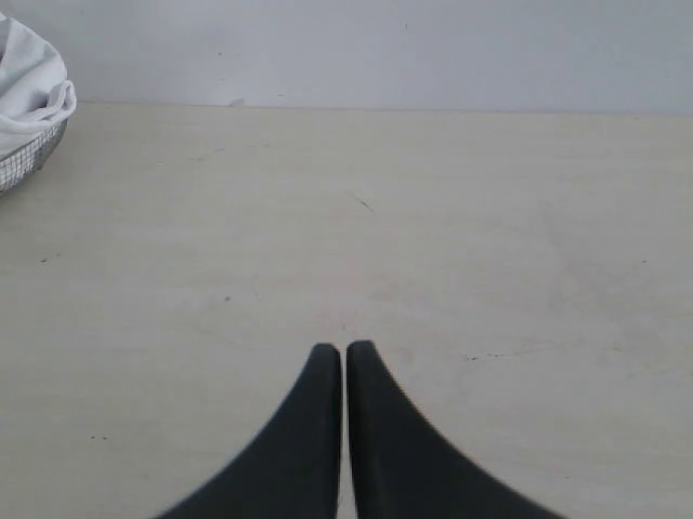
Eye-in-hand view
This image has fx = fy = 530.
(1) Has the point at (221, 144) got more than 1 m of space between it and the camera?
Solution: No.
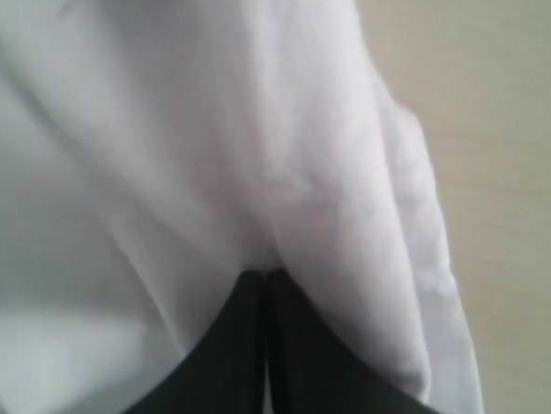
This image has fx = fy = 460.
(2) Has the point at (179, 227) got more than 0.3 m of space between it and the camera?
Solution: No.
